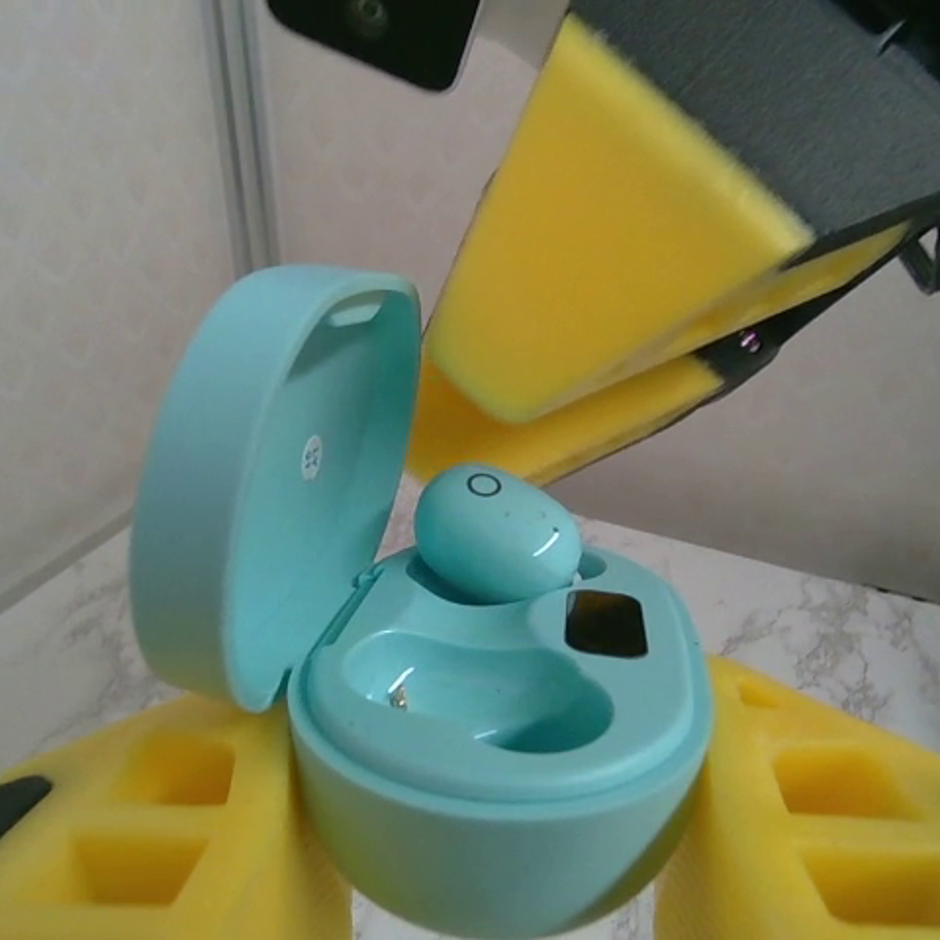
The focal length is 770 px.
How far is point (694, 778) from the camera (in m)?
0.063
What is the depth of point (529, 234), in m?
0.083
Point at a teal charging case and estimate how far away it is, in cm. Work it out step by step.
Position in the image: (502, 754)
Edges: (182, 361), (636, 890)
Apparent span = sqrt((636 - 182)^2 + (890 - 361)^2) = 697 px
Actual span: about 5.5 cm
Distance = focal length * actual span / apparent span = 770 * 5.5 / 697 = 6.1 cm
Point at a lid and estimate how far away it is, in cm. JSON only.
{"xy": [288, 439], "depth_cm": 7.3}
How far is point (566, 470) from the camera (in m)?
0.131
